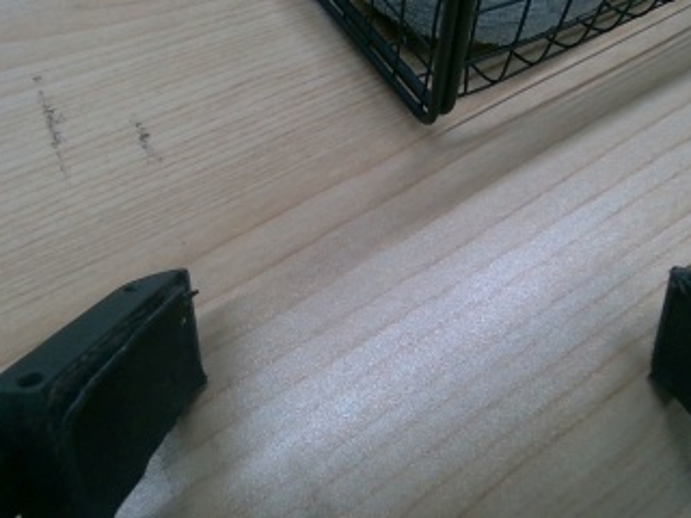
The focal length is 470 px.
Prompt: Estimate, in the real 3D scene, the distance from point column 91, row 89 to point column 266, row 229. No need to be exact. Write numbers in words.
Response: Seven centimetres.

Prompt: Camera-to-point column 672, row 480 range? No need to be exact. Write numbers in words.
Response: Eight centimetres.

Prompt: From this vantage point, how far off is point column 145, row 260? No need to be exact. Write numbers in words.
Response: Eleven centimetres.

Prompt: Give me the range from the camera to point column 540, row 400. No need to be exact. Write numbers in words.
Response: Nine centimetres.

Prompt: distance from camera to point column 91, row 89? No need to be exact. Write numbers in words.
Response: Fourteen centimetres.

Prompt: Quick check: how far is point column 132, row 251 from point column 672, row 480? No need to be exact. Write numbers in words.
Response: Twelve centimetres.

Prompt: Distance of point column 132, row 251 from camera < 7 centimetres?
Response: Nope.

